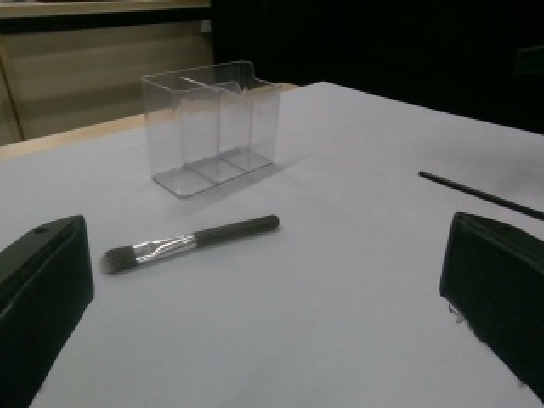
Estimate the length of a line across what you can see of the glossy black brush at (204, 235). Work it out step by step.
True size ≈ 13.8 cm
Opposite edges: (103, 264), (275, 216)
Apparent size = √((275 - 103)² + (264 - 216)²) = 179 px
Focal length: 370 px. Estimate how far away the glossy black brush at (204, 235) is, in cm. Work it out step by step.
Depth = focal length · true size / apparent size = 370 · 13.8 / 179 = 28.5 cm
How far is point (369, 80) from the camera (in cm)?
112.3
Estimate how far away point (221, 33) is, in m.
1.376
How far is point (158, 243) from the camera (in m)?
0.279
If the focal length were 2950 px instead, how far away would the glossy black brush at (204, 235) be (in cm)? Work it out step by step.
Depth = focal length · true size / apparent size = 2950 · 13.8 / 179 = 227.4 cm
